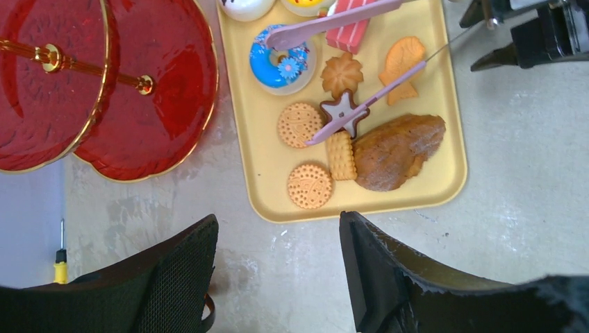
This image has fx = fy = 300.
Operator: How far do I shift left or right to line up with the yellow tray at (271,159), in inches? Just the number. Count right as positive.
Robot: -0.9
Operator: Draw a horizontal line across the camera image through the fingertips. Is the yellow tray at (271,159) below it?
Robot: no
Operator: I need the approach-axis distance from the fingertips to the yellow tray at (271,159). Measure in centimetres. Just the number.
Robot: 15.0
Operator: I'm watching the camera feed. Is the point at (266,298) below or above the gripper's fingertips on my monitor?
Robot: below
